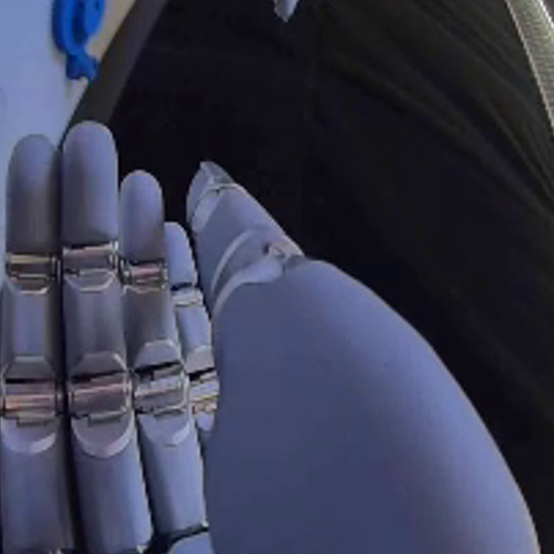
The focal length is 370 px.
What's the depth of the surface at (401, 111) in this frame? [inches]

approx. 39.7 in

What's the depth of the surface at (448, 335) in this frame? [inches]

approx. 31.8 in

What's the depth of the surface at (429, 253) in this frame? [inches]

approx. 33.9 in

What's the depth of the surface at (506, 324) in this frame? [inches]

approx. 35.9 in

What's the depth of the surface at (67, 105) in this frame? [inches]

approx. 10.5 in

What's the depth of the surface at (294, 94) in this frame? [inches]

approx. 33.5 in

